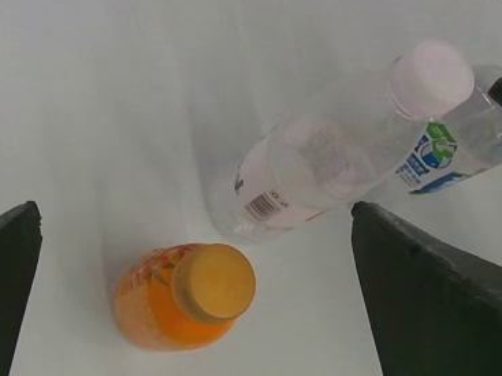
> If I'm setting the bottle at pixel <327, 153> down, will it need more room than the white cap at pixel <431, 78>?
Yes.
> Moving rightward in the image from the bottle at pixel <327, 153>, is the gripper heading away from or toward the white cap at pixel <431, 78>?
Toward.
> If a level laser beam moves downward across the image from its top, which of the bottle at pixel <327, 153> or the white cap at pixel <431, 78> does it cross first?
The white cap.
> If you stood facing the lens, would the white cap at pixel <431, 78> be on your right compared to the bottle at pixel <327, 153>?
No.
